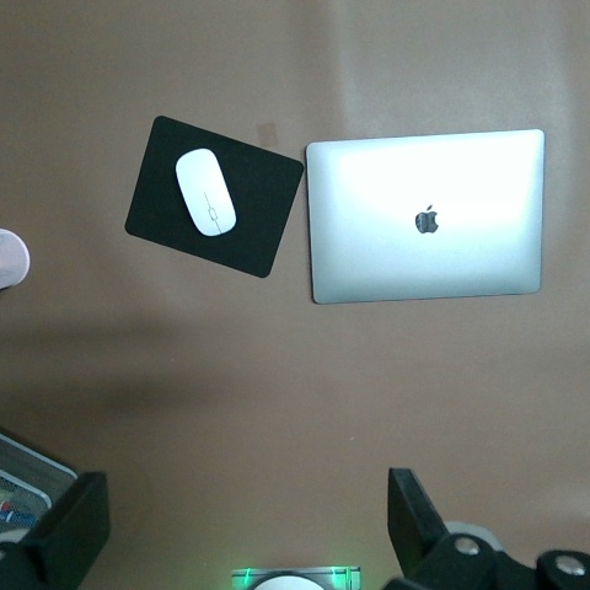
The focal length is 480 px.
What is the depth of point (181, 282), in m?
0.66
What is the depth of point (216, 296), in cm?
65.6
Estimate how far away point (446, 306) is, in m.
0.64
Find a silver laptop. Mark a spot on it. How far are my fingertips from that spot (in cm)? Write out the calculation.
Where the fingertips would meet: at (250, 480), depth ≈ 16.4 cm
Silver laptop: at (419, 218), depth ≈ 62.0 cm
Ahead = object depth − fingertip depth = 62.0 − 16.4 = 45.6 cm
Right of the fingertips ≈ 19.2 cm
Down from the fingertips ≈ -16.9 cm
Total distance = √(ahead² + right² + down²) = √(45.6² + 19.2² + (-16.9)²) = 52.3 cm
